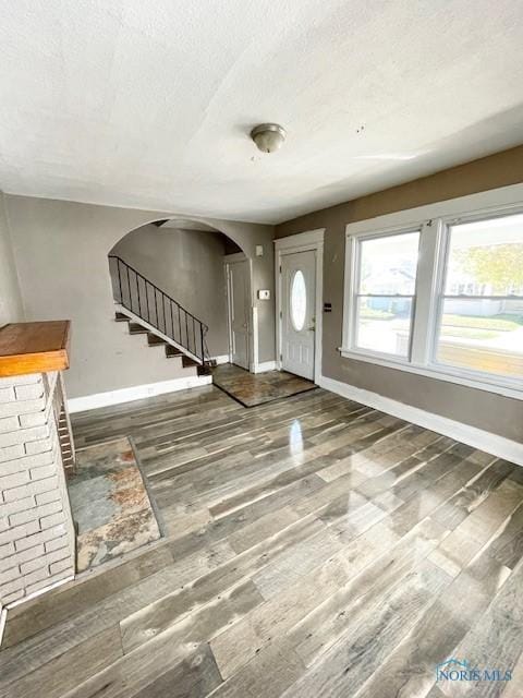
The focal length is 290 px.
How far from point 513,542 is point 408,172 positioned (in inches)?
118

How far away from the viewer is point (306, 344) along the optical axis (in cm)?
466

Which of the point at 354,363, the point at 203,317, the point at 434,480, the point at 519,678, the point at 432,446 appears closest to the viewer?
the point at 519,678

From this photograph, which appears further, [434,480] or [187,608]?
[434,480]

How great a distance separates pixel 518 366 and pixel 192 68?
3144 millimetres

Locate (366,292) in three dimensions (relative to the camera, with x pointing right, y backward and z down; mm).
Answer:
(1331, -3629, -710)

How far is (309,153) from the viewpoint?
2240 millimetres

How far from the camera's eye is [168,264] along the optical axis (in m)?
5.27

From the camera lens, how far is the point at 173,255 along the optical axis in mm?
5309

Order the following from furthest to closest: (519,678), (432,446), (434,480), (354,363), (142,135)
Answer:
(354,363) > (432,446) > (434,480) > (142,135) > (519,678)

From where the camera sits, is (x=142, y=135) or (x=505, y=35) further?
(x=142, y=135)

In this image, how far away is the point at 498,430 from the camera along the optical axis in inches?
102

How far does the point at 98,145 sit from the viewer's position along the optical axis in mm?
2047

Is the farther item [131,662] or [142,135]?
[142,135]

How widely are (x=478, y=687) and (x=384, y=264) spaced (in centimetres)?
331

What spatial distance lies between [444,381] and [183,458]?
270 centimetres

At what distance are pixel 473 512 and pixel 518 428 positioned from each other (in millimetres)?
1001

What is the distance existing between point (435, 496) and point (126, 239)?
211 inches

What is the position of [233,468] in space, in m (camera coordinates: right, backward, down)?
(-0.24, -2.52, 1.05)

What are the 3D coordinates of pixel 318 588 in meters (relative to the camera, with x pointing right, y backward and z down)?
(0.30, -1.50, 1.25)

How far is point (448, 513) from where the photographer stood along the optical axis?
6.51 feet

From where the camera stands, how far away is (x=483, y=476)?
2.36 m

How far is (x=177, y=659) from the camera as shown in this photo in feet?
4.01
